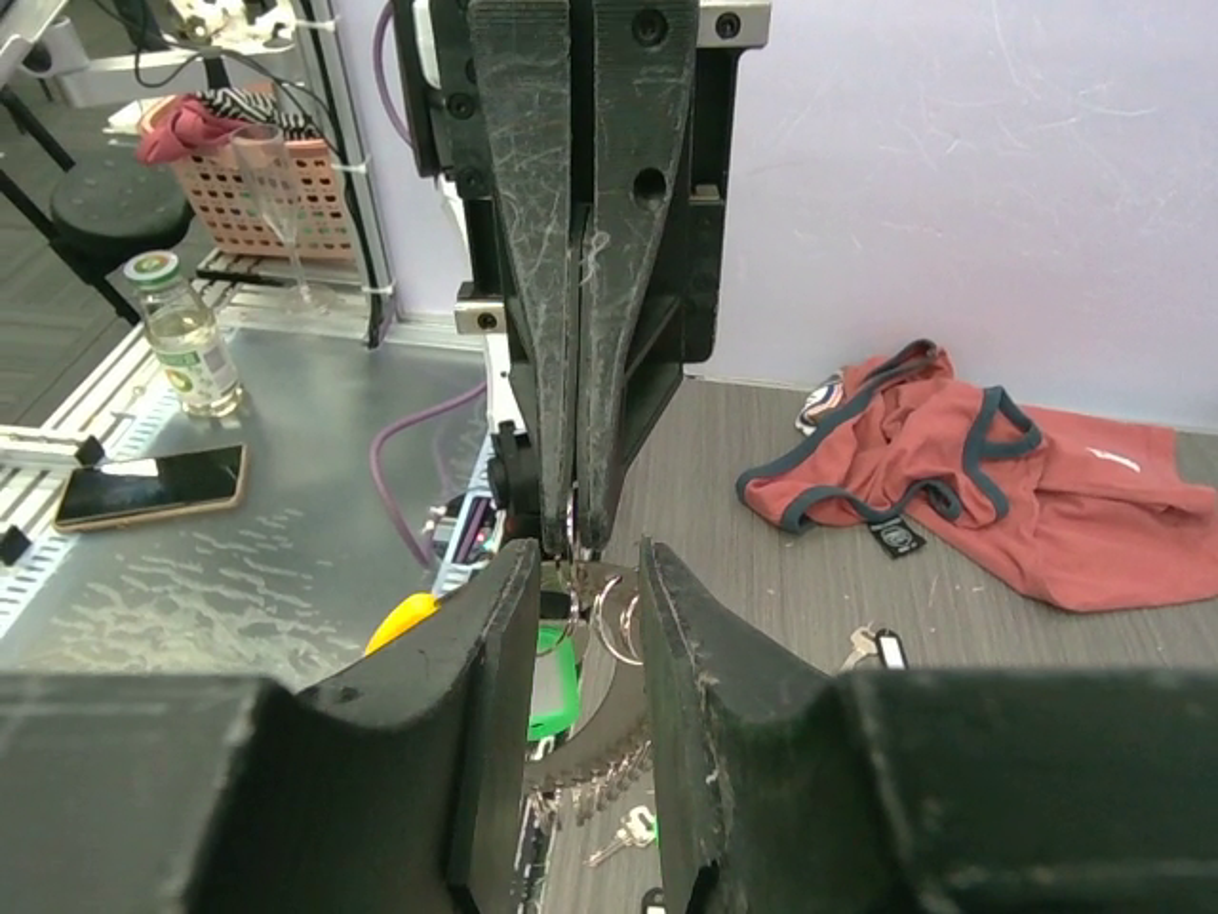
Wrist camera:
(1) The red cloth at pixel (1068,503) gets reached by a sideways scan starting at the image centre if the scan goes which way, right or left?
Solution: right
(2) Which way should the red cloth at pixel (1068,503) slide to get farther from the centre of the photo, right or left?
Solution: right
